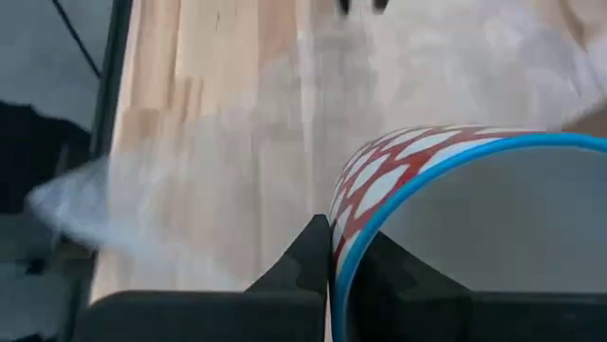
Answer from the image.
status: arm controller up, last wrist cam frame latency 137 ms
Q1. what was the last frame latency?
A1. 137 ms

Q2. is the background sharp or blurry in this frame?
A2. blurry

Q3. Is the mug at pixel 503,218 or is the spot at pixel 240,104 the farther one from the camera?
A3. the spot at pixel 240,104

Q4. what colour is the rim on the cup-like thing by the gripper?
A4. blue

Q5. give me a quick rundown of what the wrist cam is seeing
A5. A patterned cup or bowl is right up close at the gripper, cut off by the frame edge. Behind it is a light wooden surface with a translucent sheet lying across it. There's a dark, blurry area off to the left.

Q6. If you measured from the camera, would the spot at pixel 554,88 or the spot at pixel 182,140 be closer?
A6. the spot at pixel 182,140

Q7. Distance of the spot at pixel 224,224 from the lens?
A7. roughly 27.8 cm

